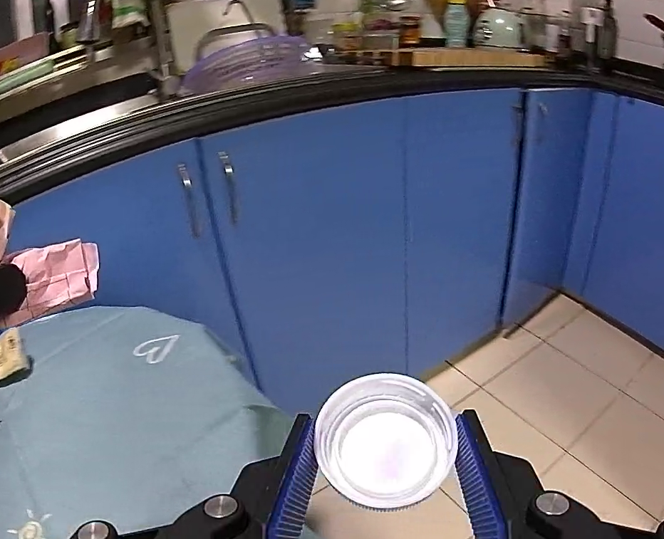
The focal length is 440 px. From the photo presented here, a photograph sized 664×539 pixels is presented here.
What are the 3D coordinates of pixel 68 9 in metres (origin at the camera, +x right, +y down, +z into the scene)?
(-0.667, -0.652, 0.795)

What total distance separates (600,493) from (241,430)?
868 millimetres

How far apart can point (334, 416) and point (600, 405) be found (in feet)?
3.738

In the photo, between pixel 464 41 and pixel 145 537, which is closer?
pixel 145 537

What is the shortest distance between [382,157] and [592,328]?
96.2 centimetres

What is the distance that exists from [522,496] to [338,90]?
66.8 centimetres

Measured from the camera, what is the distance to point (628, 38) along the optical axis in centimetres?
122.5

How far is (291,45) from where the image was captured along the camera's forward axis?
0.736 metres

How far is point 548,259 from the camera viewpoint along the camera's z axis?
123.3cm

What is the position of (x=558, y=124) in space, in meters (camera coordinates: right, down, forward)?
(0.570, -0.391, 0.978)

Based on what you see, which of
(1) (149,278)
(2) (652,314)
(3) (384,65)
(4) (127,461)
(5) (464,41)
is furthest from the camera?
(5) (464,41)

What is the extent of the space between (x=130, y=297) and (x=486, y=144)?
757 millimetres

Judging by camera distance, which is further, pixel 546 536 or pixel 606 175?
pixel 606 175

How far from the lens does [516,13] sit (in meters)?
1.131

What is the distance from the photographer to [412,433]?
0.116 metres

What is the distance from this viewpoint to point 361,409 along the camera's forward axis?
122 millimetres

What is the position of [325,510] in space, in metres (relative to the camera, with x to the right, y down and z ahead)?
(-0.024, 0.504, 0.822)

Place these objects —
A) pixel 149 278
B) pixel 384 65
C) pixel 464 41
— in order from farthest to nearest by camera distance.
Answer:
1. pixel 464 41
2. pixel 384 65
3. pixel 149 278

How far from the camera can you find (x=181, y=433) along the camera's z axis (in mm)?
316

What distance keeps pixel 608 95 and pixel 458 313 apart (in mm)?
767

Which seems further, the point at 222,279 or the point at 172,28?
the point at 172,28

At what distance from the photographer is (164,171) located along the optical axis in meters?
0.562

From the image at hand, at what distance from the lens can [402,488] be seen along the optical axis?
106mm
